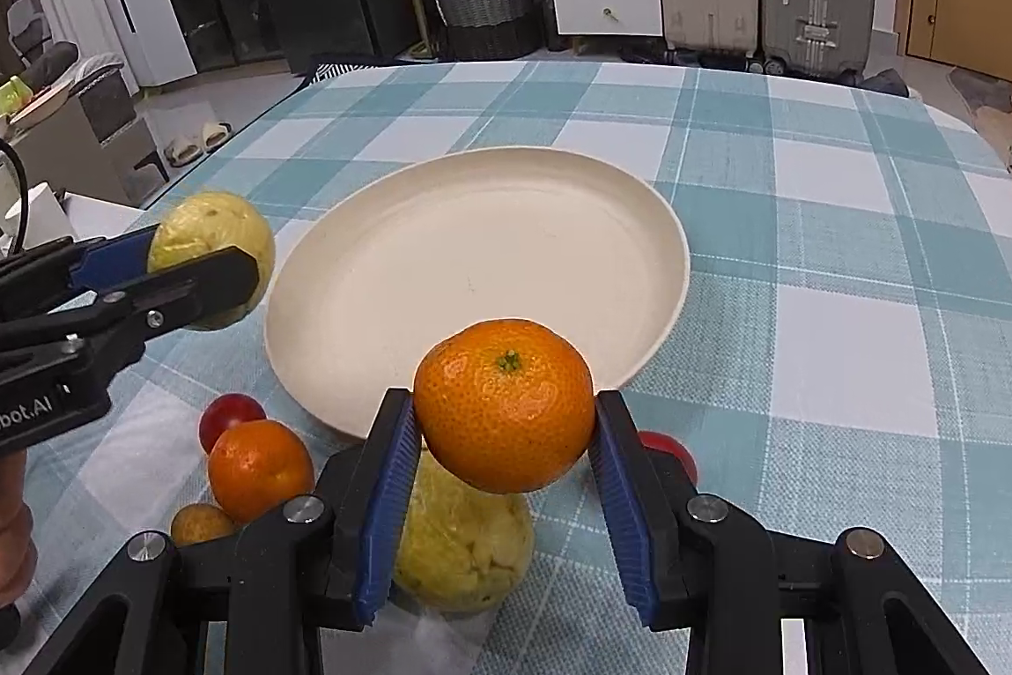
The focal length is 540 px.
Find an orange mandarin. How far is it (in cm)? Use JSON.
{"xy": [505, 418], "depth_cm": 10.3}
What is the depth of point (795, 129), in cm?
33.4
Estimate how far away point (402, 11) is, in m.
1.894
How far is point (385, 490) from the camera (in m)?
0.086
